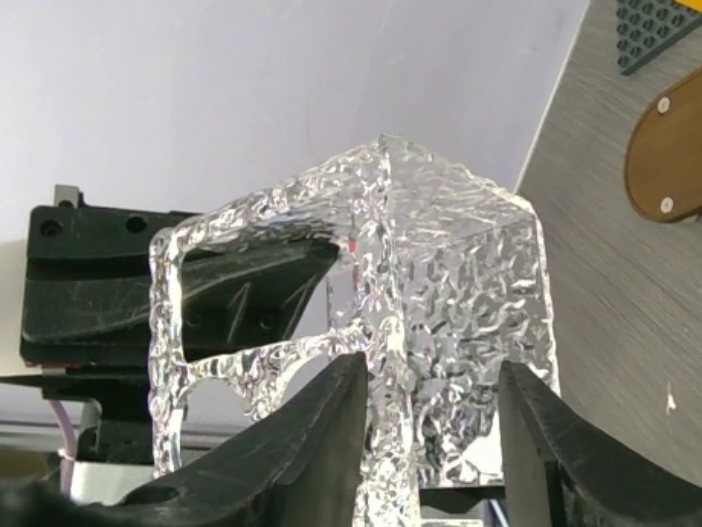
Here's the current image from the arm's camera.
Could you estimate how far the spot at x=411, y=200 is from the camera?
181 mm.

I'd like to know the distance between the spot at x=603, y=472 and the spot at x=98, y=428.
376 mm.

I need to know: is the spot at x=461, y=208 nearer the camera than the spot at x=2, y=107 is?
Yes.

distance camera the spot at x=98, y=428
400 mm.

